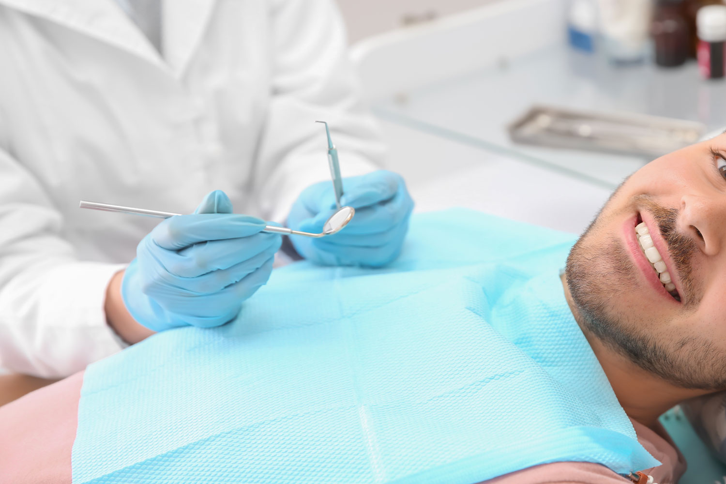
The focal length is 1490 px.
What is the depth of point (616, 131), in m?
1.146
